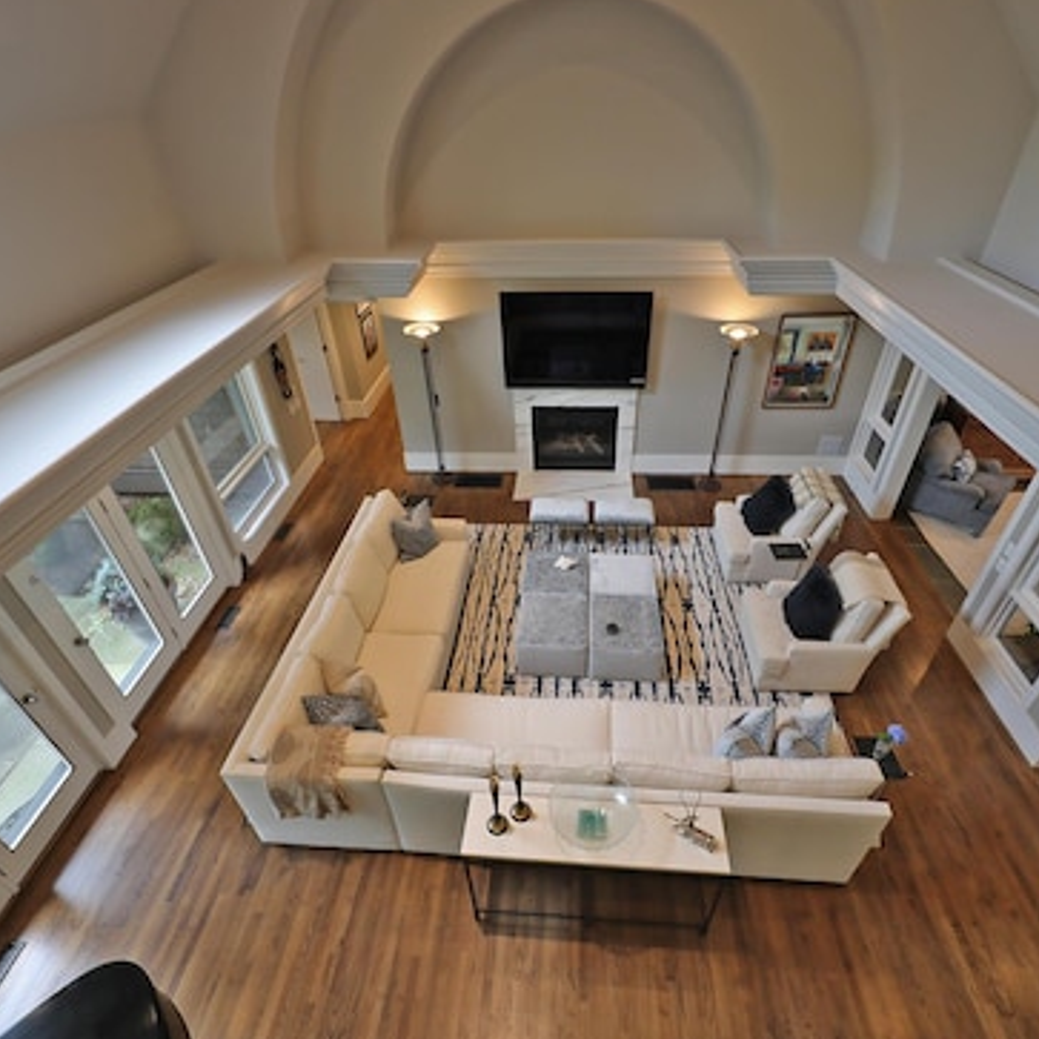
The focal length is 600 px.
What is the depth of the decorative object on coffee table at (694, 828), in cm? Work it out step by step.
Edges: (687, 798), (713, 853)
Actual size ≈ 30.0 cm
Size in the image = √((713 - 687)² + (853 - 798)²) = 61 px
Depth = focal length × actual size / size in the image = 600 × 30.0 / 61 = 295.1 cm
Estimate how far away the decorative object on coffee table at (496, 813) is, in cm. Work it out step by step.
Edges: (498, 773), (495, 837)
Actual size ≈ 31.9 cm
Size in the image = √((498 - 495)² + (837 - 773)²) = 64 px
Depth = focal length × actual size / size in the image = 600 × 31.9 / 64 = 299.1 cm
